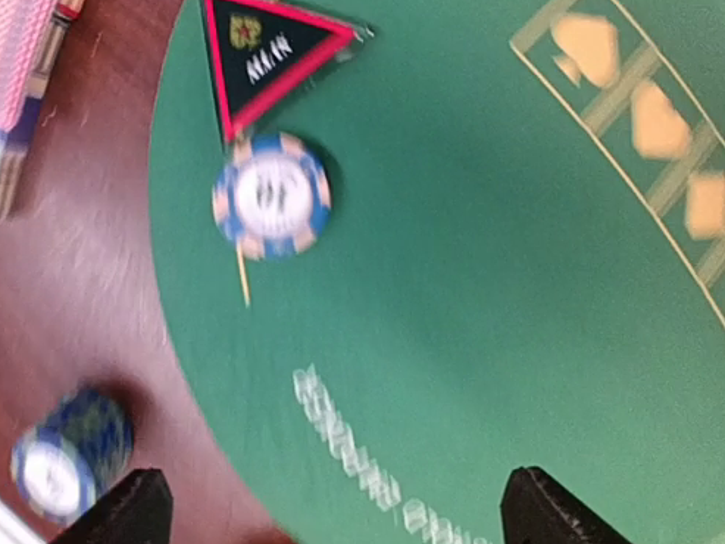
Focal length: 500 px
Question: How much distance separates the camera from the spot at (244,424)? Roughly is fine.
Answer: 8 in, roughly.

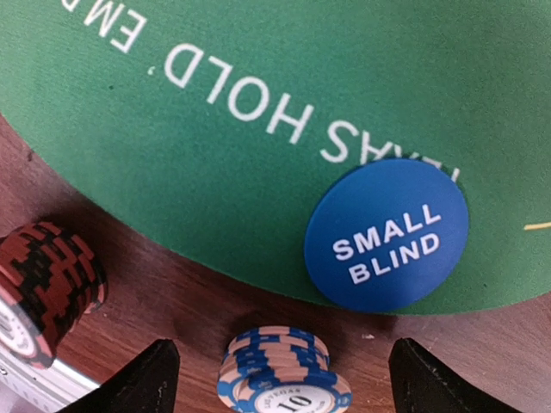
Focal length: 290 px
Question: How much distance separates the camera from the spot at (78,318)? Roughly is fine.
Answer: 3 in, roughly.

